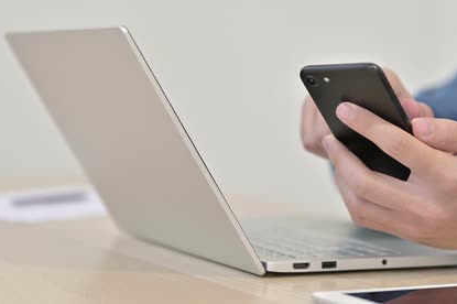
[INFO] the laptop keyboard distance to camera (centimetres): 118.9
